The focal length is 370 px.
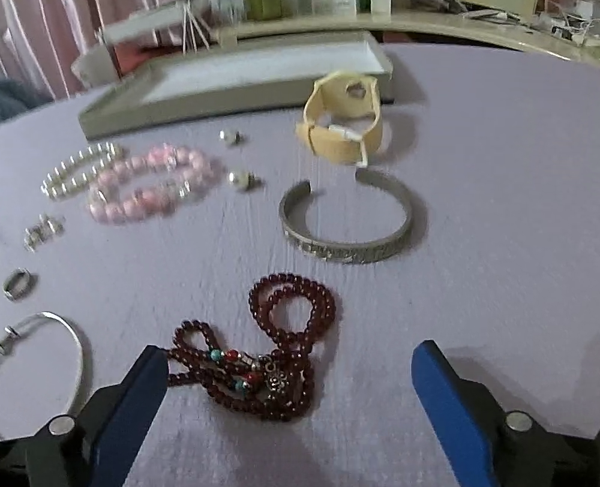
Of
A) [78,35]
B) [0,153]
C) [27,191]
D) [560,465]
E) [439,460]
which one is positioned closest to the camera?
[560,465]

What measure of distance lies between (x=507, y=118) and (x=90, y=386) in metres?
0.332

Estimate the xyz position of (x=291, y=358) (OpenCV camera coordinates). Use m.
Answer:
(-0.003, 0.041, 0.128)

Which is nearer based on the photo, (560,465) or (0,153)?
(560,465)

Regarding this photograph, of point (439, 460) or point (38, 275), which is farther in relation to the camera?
point (38, 275)

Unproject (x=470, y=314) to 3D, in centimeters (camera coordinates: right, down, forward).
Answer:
(6.9, 2.8, 13.6)

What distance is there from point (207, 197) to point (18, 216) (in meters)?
0.173

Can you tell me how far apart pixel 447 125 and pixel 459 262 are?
14.3 centimetres

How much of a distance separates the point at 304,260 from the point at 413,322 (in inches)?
2.23

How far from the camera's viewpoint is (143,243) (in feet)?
0.617

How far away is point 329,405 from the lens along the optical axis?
117 millimetres

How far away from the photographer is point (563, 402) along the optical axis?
101mm

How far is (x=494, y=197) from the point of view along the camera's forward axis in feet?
0.615

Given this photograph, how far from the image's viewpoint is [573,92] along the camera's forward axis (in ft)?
1.027

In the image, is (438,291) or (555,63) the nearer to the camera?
(438,291)

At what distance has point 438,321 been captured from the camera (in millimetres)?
136

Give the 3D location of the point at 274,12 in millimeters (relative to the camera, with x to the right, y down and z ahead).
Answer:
(-54, -518, 716)

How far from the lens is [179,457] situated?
0.105m

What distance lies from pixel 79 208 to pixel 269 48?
319 millimetres

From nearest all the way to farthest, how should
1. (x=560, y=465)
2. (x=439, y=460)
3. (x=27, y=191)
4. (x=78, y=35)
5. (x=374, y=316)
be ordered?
(x=560, y=465) → (x=439, y=460) → (x=374, y=316) → (x=27, y=191) → (x=78, y=35)

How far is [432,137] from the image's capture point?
0.789 feet

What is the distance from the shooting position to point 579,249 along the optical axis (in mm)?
152

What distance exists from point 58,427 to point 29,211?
0.247m
